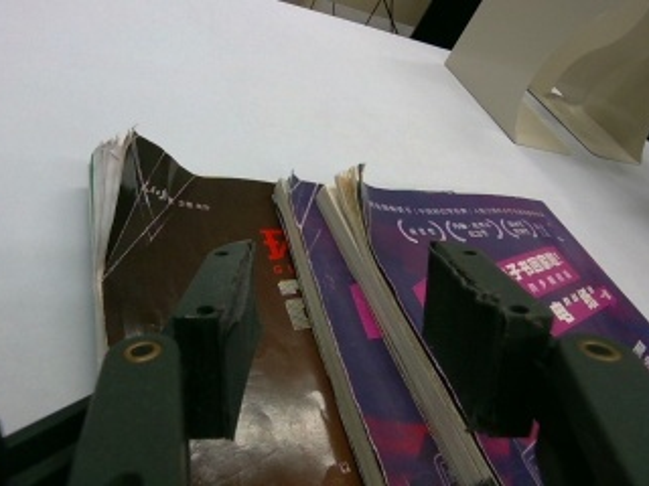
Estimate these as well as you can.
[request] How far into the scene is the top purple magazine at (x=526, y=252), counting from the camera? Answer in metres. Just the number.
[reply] 0.239
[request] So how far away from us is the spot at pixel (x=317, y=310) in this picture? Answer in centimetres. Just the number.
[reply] 16.5
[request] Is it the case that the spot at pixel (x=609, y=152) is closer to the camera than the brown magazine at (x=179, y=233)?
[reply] No.
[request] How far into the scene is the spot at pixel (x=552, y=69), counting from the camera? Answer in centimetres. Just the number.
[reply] 49.7
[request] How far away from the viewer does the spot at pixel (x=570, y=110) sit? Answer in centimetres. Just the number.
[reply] 53.5
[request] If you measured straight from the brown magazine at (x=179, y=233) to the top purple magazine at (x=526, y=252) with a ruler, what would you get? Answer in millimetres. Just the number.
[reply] 179
